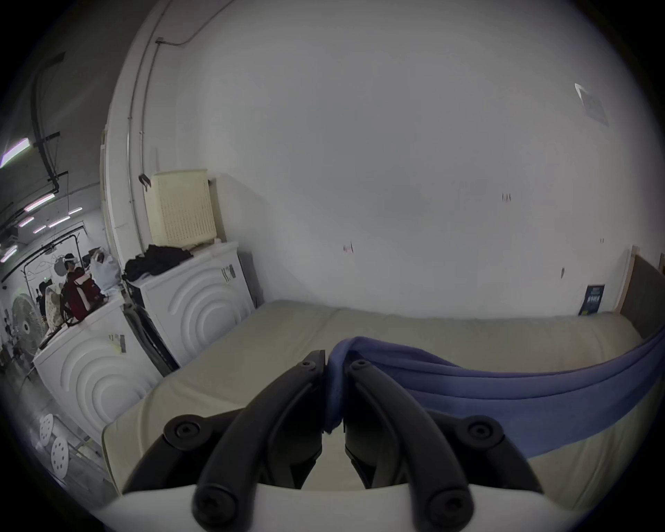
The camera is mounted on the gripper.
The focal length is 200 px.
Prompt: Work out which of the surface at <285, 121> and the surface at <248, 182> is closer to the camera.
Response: Should be the surface at <285, 121>.

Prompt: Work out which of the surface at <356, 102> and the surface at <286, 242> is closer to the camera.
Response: Should be the surface at <356, 102>.

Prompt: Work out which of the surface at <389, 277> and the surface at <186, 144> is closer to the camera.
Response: Should be the surface at <389, 277>.

